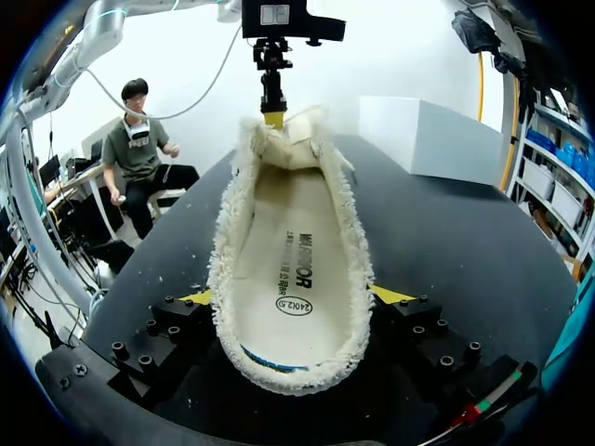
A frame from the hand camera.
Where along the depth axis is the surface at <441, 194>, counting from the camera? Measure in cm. 25.0 cm.
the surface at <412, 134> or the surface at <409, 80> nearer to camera The surface at <412, 134>.
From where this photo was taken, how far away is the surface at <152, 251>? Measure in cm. 15.6 cm.
